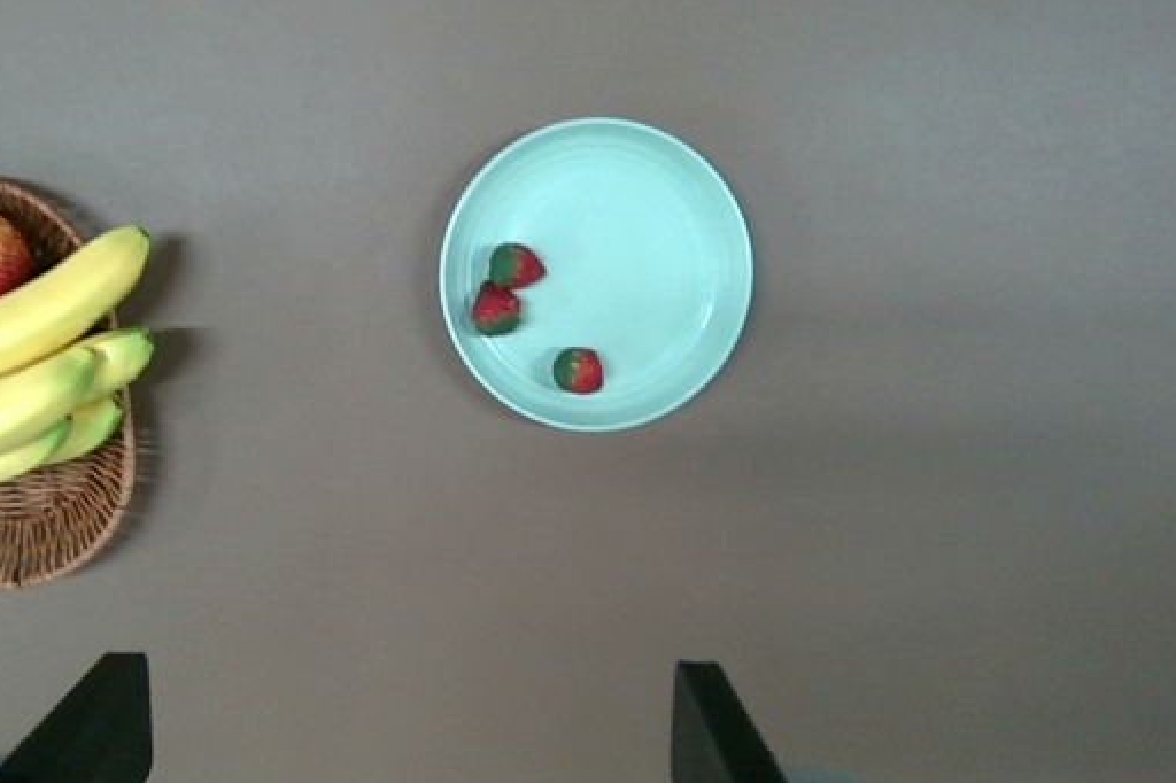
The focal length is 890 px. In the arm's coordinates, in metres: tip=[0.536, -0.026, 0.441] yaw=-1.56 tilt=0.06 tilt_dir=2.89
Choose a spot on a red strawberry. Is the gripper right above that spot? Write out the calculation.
Red strawberry: pixel (494, 308)
Where the gripper would land: (464, 372)
Gap right in the image: about 0.020 m
Gap up in the image: about 0.045 m
Image right, in the arm's axes = (cos(yaw), sin(yaw)) = (cos(-1.56), sin(-1.56)) = (0.011, -1.000)
Image up, in the arm's axes = (-sin(yaw), cos(yaw)) = (1.000, 0.011)
Move = gap right * image right + gap up * image up = 0.020 * (0.011, -1.000) + 0.045 * (1.000, 0.011) = (0.045, -0.020) m
Goal = tip + move = (0.536, -0.026) + (0.045, -0.020) = (0.581, -0.046) m
Length of the move = sqrt(0.045^2 + (-0.020)^2) = 0.049 m
Lined up (within 0.02 m)? 0.049 >= 0.02, so no
